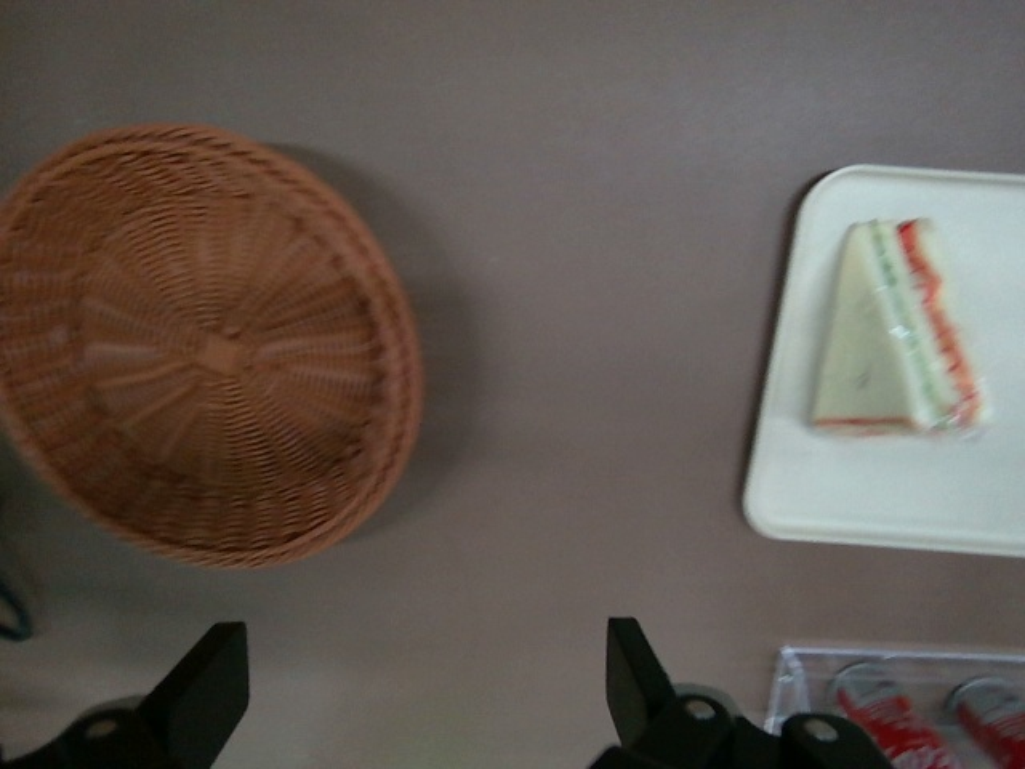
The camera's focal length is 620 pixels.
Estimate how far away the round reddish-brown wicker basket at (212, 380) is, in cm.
40.8
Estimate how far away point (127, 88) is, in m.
0.400
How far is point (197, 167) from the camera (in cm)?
37.5
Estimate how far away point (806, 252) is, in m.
0.410
